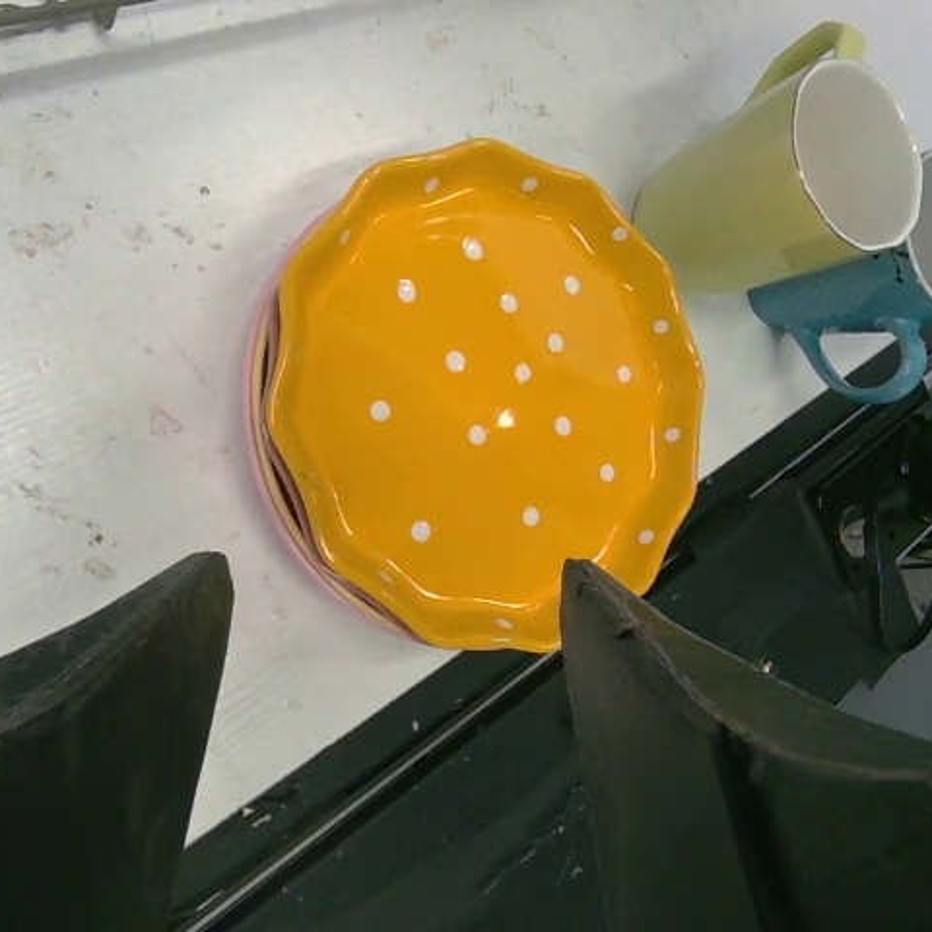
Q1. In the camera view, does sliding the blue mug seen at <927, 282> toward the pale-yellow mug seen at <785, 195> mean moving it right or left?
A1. Left.

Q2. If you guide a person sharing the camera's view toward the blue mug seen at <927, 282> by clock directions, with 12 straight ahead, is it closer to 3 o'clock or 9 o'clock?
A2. 3 o'clock.

